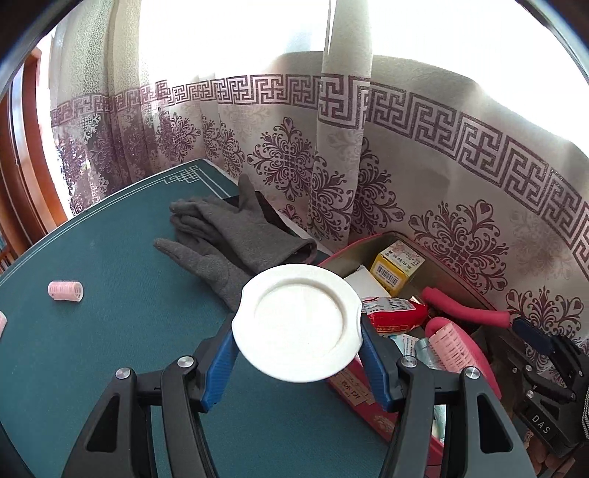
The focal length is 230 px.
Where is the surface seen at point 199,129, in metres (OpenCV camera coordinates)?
(-0.258, -0.339, 0.486)

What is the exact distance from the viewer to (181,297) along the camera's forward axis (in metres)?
0.234

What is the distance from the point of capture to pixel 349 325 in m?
0.103

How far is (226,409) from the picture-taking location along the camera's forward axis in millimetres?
159

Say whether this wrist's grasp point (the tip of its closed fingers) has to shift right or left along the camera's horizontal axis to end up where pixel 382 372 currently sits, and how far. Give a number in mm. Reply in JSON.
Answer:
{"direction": "right", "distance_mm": 31}

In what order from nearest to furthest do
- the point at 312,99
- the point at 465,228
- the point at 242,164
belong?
the point at 465,228
the point at 312,99
the point at 242,164

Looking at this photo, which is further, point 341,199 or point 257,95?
point 257,95

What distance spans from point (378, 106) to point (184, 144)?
510 millimetres

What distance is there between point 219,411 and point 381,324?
0.167 meters

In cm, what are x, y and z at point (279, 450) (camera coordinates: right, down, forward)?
(-1.5, 16.1, 13.8)

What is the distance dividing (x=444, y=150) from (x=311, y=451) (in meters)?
0.297

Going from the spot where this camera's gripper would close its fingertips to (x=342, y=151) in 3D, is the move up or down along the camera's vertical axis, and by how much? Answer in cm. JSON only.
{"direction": "up", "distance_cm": 13.2}

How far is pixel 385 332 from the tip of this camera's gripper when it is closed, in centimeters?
11.1

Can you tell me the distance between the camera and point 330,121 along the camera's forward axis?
0.564 ft

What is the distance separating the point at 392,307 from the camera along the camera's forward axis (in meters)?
0.200

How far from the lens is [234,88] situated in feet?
0.863

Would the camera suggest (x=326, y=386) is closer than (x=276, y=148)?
Yes

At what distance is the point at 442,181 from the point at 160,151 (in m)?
0.575

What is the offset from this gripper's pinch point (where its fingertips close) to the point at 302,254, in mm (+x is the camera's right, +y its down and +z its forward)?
(6, -39, 135)

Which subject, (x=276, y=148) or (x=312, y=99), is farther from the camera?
(x=276, y=148)

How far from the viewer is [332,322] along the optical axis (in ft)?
0.349

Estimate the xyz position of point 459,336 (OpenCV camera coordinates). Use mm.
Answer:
(136, 67, 147)

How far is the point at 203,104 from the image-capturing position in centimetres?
37.7

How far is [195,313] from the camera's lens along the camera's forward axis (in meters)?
0.222

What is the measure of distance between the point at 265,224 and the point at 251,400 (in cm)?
19.3

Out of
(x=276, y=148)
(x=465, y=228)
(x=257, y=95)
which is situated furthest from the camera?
(x=276, y=148)

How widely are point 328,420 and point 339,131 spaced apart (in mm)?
253
